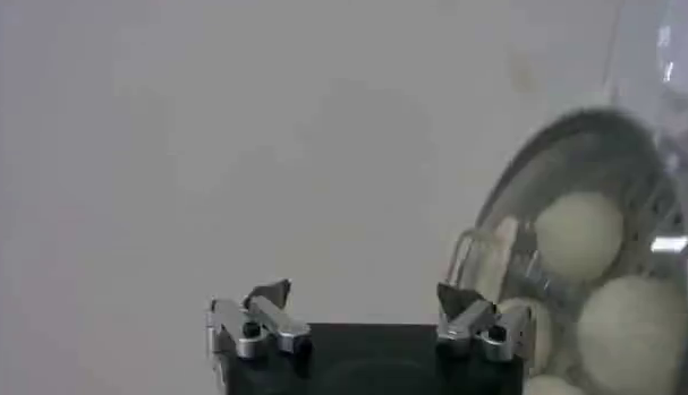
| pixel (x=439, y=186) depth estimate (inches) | 24 |
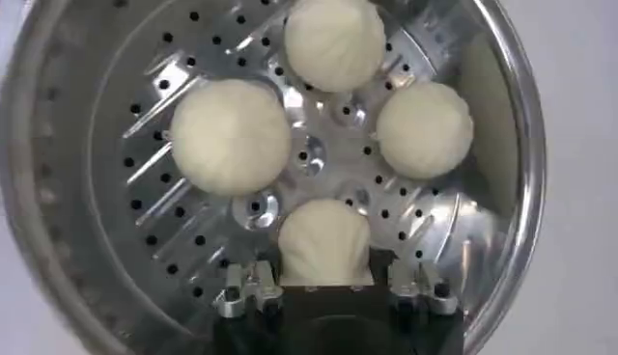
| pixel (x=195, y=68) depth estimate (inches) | 9 |
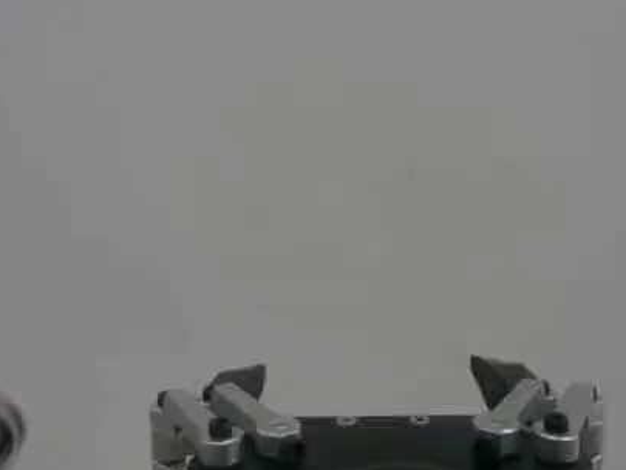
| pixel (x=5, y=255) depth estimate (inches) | 25 |
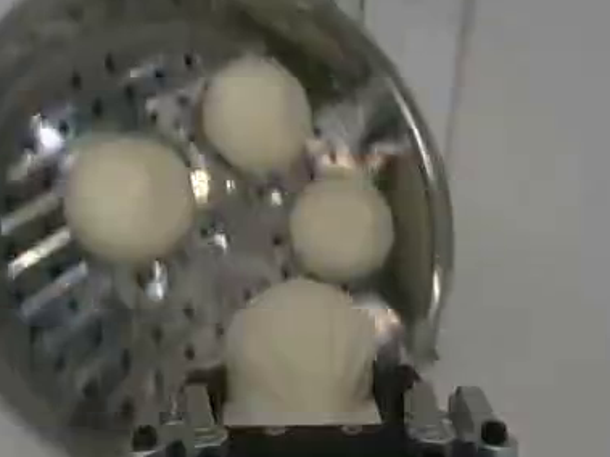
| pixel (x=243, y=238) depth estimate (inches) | 14 |
